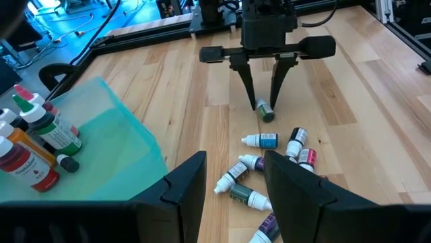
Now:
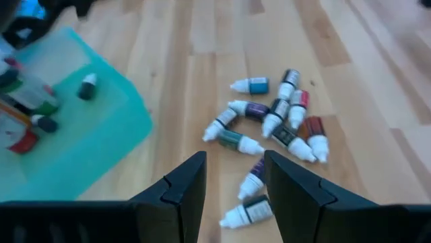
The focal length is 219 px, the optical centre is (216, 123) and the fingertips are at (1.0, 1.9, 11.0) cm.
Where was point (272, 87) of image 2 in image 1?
[281, 144]
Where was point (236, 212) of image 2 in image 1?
out of view
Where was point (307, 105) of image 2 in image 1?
[314, 164]
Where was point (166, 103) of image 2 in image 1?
[181, 151]
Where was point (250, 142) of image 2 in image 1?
[259, 197]
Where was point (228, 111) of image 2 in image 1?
[239, 165]
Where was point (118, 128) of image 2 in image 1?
[136, 176]
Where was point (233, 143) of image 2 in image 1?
[242, 197]
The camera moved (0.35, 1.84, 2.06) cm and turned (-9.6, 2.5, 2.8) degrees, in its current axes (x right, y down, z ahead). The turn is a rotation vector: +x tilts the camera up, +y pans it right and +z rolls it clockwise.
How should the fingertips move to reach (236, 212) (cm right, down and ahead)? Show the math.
Match in image 1: out of view, so can't triangulate
Depth ≈ 19.3 cm
Right of the camera = (x - centre x) * depth / focal length = (236 - 216) * 19.3 / 219 = 1.8 cm
Down from the camera = (y - centre y) * depth / focal length = (212 - 123) * 19.3 / 219 = 7.8 cm
Offset = (right, down, depth) - fingertips = (1.8, 7.8, 19.3) - (1.0, 1.9, 11.0) = (0.8, 5.9, 8.3) cm
Would the fingertips close on that exact spot? no
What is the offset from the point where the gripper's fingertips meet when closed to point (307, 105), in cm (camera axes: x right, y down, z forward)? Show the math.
Match in image 1: (314, 164)
Lens distortion: small
Corrected for the turn = (314, 164) rotated by (9.6, -2.5, -2.8) degrees = (302, 122)
Disparity in y = 122 - 105 = 17 px
Pixels from centre = 122 - 123 = -1 px
Depth = (focal length * move down - pixels from centre * move ahead) / disparity = (219 * 1.84 - (-1) * 2.06) / 17 = (402.96 - (-2.06)) / 17 = 405.02 / 17 = 23.8 cm
Right of the camera = (x - centre x) * depth / focal length = (307 - 216) * 23.8 / 219 = 9.9 cm
Down from the camera = (y - centre y) * depth / focal length = (105 - 123) * 23.8 / 219 = -2.0 cm
Offset = (right, down, depth) - fingertips = (9.9, -2.0, 23.8) - (1.0, 1.9, 11.0) = (8.9, -3.9, 12.8) cm
Would the fingertips close on that exact spot? no
